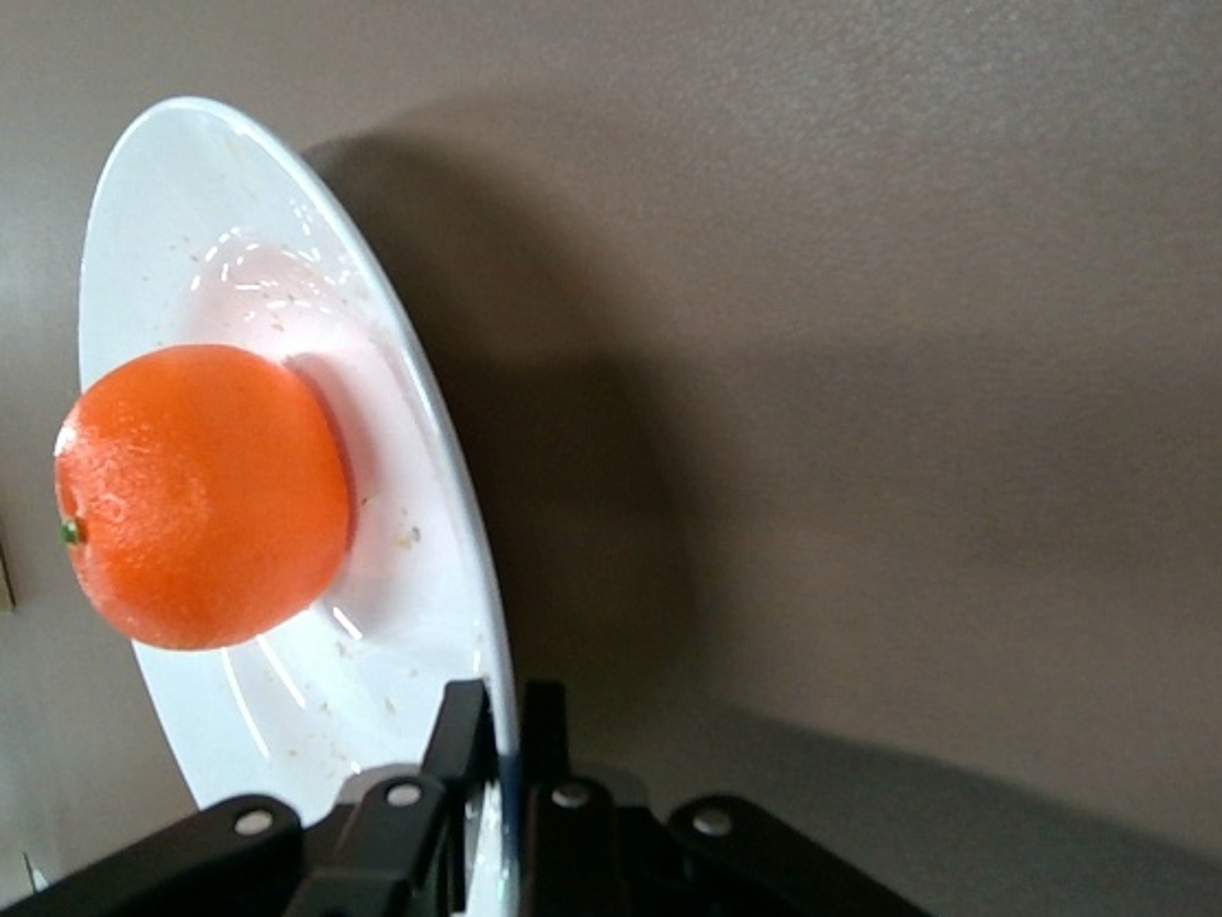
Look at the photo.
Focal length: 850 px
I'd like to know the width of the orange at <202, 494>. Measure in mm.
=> Approximately 62 mm.
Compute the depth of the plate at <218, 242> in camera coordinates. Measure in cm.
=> Somewhere near 20.9 cm.
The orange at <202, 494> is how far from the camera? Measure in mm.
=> About 180 mm from the camera.
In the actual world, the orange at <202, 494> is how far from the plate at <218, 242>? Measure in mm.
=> Best guess: 67 mm.
